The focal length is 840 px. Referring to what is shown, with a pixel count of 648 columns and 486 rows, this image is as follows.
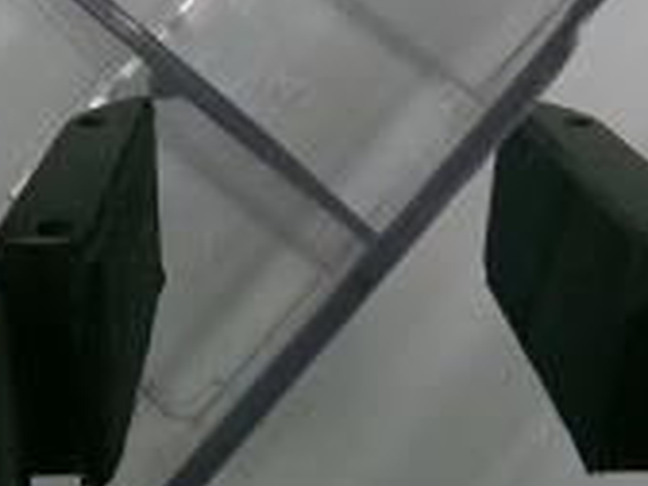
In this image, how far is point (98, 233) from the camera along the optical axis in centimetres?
8.3

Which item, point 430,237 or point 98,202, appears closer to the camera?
point 98,202

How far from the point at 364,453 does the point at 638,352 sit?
8.7 centimetres

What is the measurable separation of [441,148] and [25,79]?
0.282 ft

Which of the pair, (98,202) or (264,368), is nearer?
(98,202)

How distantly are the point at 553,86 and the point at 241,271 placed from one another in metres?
0.070

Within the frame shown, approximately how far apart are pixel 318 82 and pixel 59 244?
96 mm

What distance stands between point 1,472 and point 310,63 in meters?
0.120

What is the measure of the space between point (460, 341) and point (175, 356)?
54 mm

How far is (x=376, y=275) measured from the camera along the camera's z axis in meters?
0.161

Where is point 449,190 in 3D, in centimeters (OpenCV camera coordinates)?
(2.4, -1.0, 16.2)

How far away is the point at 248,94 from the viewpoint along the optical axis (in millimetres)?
166

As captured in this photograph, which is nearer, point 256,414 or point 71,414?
point 71,414

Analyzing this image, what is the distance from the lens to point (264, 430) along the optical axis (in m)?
0.159

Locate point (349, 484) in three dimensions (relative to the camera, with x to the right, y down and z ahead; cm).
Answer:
(0.4, 4.4, 15.8)

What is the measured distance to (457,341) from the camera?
6.28 inches

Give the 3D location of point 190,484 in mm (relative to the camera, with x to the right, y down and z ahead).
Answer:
(-25, 45, 156)

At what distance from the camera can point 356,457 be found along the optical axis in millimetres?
158

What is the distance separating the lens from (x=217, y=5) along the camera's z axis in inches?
6.62

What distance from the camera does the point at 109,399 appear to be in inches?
3.32

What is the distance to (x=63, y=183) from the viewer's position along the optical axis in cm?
9.0
